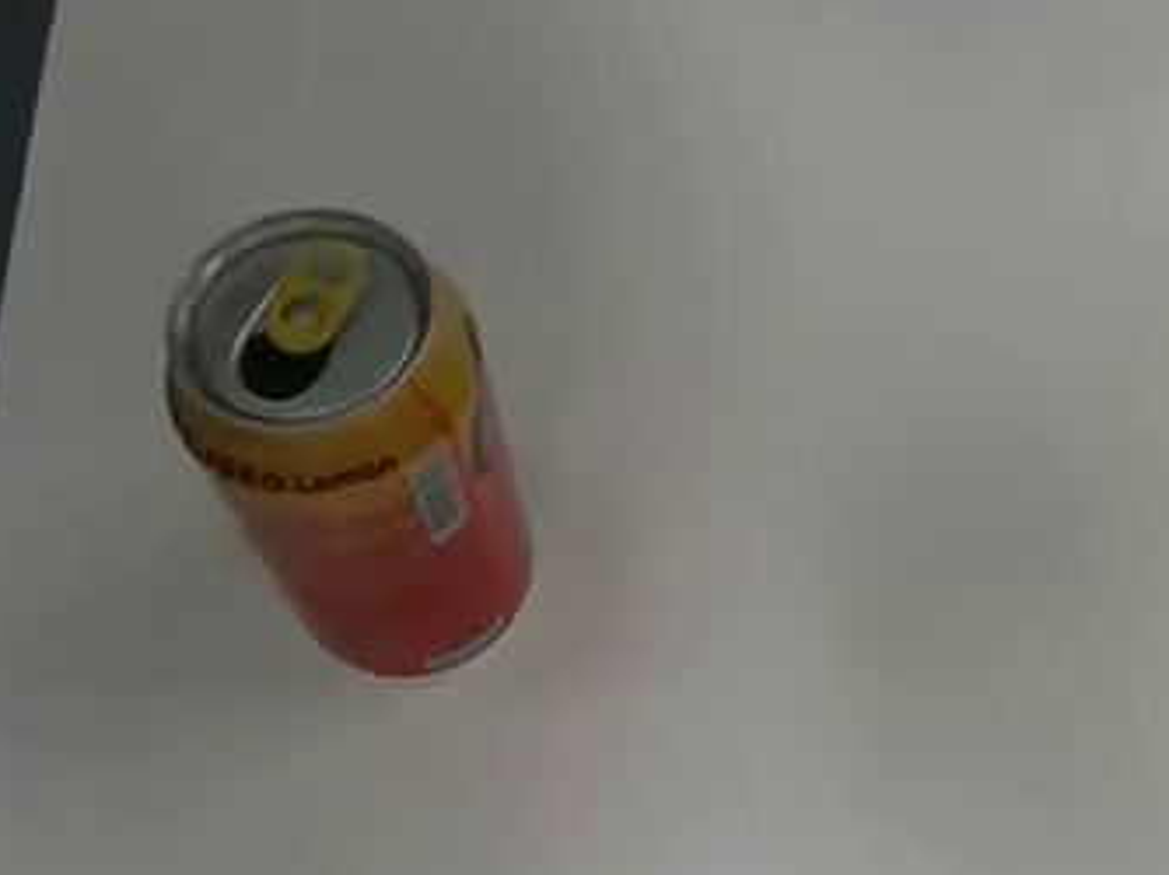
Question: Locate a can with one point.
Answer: (344,442)

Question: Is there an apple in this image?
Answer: no

